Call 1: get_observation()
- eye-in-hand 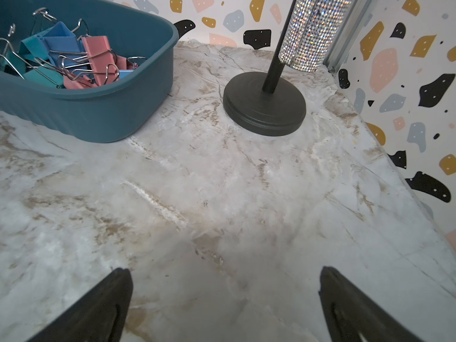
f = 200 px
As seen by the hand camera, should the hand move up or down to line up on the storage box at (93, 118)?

up

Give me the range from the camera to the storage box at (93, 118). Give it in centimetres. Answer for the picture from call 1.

16.8 cm

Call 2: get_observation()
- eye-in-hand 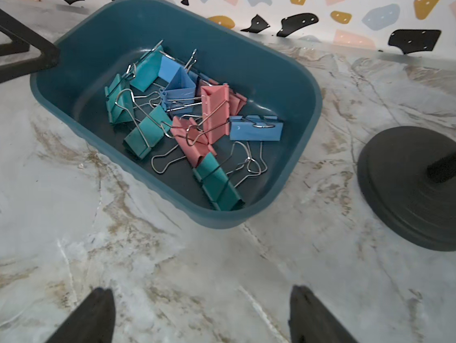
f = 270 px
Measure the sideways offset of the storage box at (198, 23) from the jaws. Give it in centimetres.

0.6 cm left

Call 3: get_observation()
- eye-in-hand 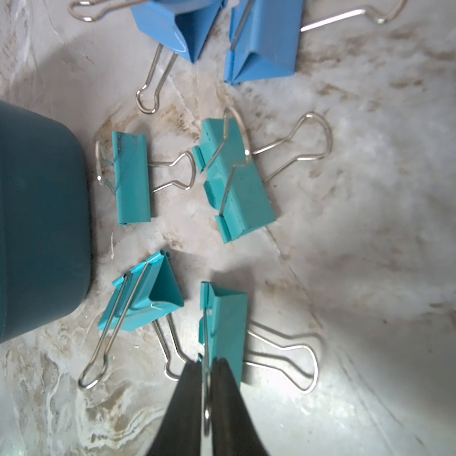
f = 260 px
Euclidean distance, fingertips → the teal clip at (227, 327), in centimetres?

2.4 cm

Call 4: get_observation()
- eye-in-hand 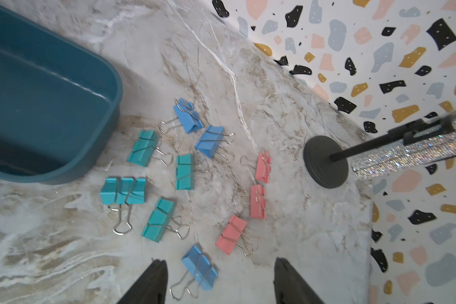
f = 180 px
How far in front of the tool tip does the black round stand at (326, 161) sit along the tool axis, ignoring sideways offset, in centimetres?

28.4 cm

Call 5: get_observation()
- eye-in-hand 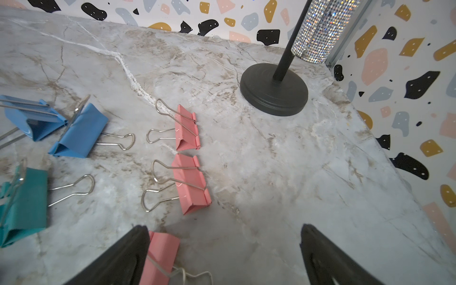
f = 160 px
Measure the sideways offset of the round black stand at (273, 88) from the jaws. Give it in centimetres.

7.2 cm right

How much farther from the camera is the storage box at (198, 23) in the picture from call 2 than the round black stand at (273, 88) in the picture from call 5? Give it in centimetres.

4.3 cm

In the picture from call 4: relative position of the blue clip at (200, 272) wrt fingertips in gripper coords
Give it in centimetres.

2.9 cm left, 13.9 cm down and 9.4 cm forward

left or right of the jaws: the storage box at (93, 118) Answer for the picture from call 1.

left

